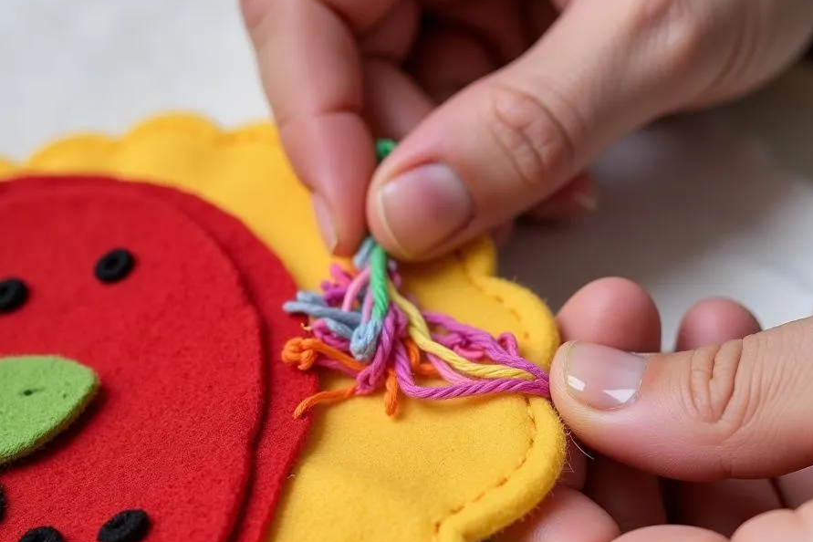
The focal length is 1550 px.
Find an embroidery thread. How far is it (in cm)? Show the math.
Pixel: (398, 340)
Edges: (286, 303), (547, 390)
Size in the image = √((547 − 286)² + (390 − 303)²) = 275 px
True size ≈ 5.0 cm
Depth = focal length × true size / size in the image = 1550 × 5.0 / 275 = 28.2 cm
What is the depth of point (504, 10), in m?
0.376
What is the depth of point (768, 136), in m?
0.378
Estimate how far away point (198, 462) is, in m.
0.264
